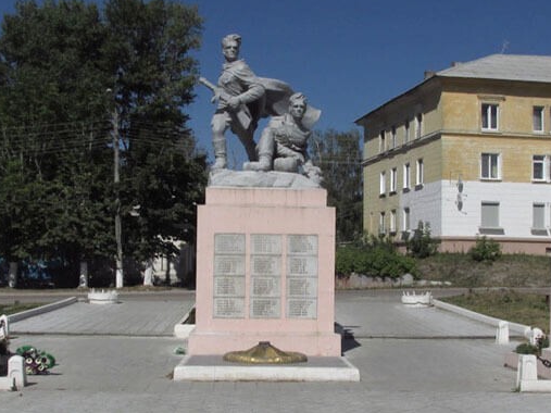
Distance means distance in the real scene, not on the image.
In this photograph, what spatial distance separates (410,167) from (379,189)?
5.91 metres

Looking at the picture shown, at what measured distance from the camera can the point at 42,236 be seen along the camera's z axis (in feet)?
122

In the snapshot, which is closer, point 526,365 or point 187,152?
point 526,365

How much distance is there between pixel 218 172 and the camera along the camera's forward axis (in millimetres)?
13054

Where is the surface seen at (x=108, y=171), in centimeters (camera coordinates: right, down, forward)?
(-785, -165, 3923)

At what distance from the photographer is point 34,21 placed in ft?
140

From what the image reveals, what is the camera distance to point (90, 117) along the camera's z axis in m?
38.6

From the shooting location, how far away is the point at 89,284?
4193 centimetres

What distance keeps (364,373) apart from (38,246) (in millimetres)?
28960

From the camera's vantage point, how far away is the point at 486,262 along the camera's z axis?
4011 centimetres

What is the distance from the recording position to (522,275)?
3838cm

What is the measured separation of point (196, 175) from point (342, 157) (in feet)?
129

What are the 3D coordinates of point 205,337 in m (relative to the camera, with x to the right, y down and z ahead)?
(-1.02, 1.93, 12.26)

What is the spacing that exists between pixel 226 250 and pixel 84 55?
101 ft

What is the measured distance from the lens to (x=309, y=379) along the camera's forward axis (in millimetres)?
10461

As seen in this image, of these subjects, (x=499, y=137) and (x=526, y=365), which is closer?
(x=526, y=365)

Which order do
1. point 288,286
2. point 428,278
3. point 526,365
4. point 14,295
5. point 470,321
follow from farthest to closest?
1. point 428,278
2. point 14,295
3. point 470,321
4. point 288,286
5. point 526,365

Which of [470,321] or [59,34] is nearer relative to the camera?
[470,321]

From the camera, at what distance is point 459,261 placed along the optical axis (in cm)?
4076

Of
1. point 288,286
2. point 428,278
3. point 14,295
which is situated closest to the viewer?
point 288,286

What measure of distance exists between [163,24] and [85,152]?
743 centimetres

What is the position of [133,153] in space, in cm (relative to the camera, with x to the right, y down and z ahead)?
(-668, -247, 3926)

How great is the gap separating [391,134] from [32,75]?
2237 centimetres
